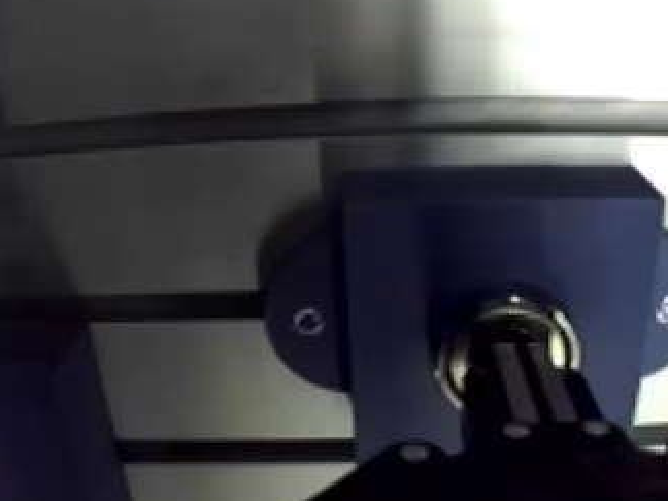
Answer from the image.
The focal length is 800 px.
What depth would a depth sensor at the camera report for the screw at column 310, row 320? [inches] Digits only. 8.0
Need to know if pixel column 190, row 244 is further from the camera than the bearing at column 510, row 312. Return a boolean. true
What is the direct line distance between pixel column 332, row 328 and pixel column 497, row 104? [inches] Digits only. 2.8
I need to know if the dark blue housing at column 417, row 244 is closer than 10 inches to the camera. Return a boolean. true
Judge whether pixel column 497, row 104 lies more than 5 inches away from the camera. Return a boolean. true
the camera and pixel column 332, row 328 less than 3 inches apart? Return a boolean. false
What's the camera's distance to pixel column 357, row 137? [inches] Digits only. 7.6
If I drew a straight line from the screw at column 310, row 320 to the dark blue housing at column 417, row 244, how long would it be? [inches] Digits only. 1.6
